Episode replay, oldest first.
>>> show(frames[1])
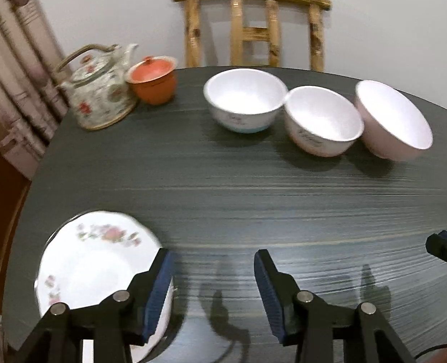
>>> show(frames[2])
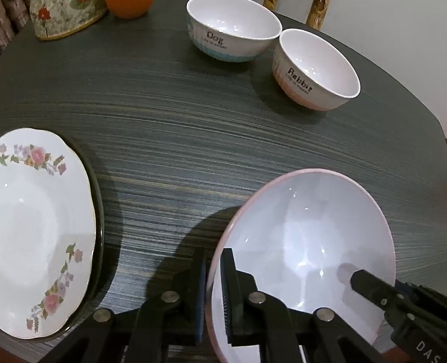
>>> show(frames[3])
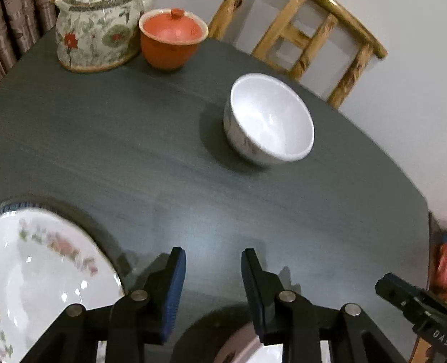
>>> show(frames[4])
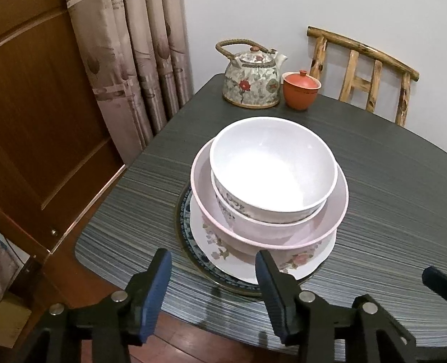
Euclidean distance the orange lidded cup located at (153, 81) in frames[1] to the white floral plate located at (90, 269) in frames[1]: 0.288 m.
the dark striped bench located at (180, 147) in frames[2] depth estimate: 0.203 m.
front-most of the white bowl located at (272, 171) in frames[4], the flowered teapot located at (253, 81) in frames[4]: The white bowl.
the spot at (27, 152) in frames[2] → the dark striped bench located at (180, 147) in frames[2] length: 0.146 m.
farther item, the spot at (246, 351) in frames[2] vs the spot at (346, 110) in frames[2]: The spot at (346, 110) in frames[2].
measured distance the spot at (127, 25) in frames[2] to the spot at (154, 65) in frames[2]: 0.110 m.
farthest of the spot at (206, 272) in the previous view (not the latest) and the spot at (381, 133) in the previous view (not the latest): The spot at (381, 133) in the previous view (not the latest).
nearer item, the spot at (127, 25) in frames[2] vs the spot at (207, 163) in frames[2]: The spot at (207, 163) in frames[2].
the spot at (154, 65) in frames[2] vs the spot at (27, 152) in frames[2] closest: The spot at (27, 152) in frames[2].
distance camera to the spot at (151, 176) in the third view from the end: 0.189 m.
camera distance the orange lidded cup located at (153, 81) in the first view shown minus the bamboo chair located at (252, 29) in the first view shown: -0.160 m.
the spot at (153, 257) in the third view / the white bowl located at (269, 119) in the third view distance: 0.231 m.
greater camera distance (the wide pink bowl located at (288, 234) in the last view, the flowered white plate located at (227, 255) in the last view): The flowered white plate.
